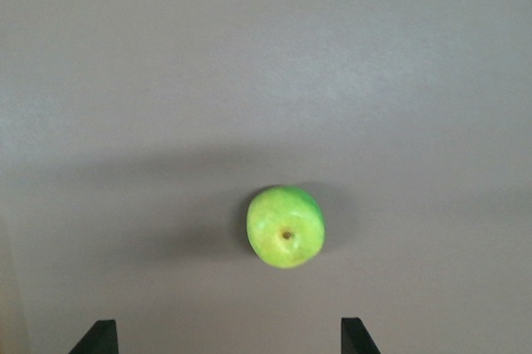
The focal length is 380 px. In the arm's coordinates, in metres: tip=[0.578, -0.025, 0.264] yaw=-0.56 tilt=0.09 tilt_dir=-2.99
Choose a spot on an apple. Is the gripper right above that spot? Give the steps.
Apple: at (284, 220)
Spot straight below the gripper: (255, 212)
Offset right in the image ≈ 0.027 m
Offset up in the image ≈ -0.005 m
Image right, in the arm's axes = (cos(yaw), sin(yaw)) = (cos(-0.56), sin(-0.56)) = (0.847, -0.531)
Image up, in the arm's axes = (-sin(yaw), cos(yaw)) = (0.531, 0.847)
Move = offset right · image right + offset up · image up = 0.027 · (0.847, -0.531) + (-0.005) · (0.531, 0.847) = (0.020, -0.019) m
Target = tip + move = (0.578, -0.025) + (0.020, -0.019) = (0.598, -0.044) m
Distance to move = √(0.020² + (-0.019)²) = 0.028 m
Lined up (within 0.02 m)? 0.028 ≥ 0.02, so no
